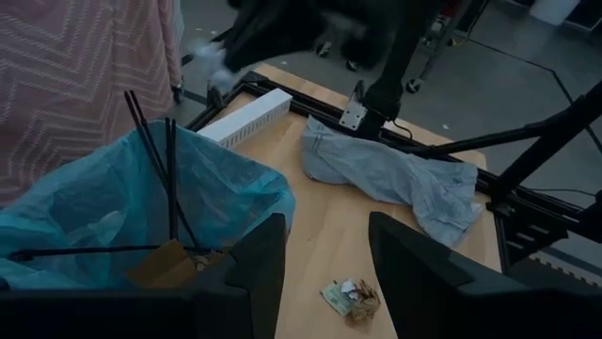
Would a 50 centimeters advance of the gripper leave its fingertips short of the spot where they're even with the thin dark stick at pixel column 138, row 121?
no
Looking at the frame, which way is the thin dark stick at pixel column 138, row 121 from the pale blue bag at pixel column 95, row 205, up or down?
up
Could you check whether the pale blue bag at pixel column 95, row 205 is right or left of the gripper in this image?
left
Going sideways, which direction moves the gripper away from the thin dark stick at pixel column 138, row 121: right or left?
right
